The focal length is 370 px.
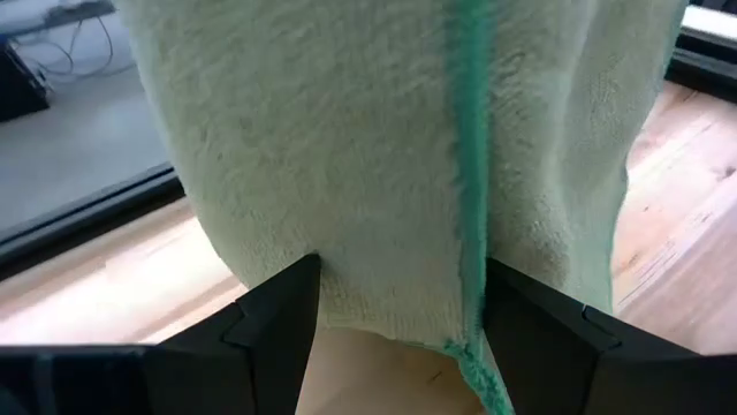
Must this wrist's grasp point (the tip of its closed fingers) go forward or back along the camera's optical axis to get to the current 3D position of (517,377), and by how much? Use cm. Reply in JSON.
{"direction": "back", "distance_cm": 2.8}

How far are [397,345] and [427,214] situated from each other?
11.7 centimetres

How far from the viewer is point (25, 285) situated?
22.1 cm

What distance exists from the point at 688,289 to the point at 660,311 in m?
0.024

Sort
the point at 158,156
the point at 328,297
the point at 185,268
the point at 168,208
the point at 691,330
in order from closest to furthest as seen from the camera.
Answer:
the point at 328,297 < the point at 691,330 < the point at 185,268 < the point at 168,208 < the point at 158,156

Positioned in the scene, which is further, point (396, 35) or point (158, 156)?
point (158, 156)

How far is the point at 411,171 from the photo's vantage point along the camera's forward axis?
0.085 m

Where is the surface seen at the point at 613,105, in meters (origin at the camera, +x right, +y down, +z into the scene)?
(0.066, -0.029, 0.101)

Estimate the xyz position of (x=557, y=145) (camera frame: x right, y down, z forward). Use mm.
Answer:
(46, -16, 91)

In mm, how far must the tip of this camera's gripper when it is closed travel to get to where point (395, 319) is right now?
14

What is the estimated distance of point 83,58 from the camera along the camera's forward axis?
227.6 centimetres

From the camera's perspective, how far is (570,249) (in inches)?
4.12

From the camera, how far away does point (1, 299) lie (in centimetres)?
21.6

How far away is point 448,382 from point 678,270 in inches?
5.87

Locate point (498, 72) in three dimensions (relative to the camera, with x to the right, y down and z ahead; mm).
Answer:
(25, -28, 74)

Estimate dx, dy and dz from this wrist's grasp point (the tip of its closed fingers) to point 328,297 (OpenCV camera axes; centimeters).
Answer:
(-2.3, 0.8, 0.6)

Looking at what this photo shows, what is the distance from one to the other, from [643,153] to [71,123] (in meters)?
2.459

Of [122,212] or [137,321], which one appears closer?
[137,321]

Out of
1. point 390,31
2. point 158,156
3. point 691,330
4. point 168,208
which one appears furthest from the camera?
point 158,156

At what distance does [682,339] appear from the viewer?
7.15 inches

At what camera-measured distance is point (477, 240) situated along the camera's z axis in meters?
0.092

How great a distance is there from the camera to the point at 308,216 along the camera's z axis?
3.99 inches

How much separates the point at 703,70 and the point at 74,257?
1.631ft

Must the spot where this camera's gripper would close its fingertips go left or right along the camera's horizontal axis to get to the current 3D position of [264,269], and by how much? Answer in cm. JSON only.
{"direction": "left", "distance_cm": 4.4}

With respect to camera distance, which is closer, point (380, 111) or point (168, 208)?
point (380, 111)

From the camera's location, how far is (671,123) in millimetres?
296

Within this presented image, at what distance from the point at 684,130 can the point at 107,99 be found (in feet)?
8.374
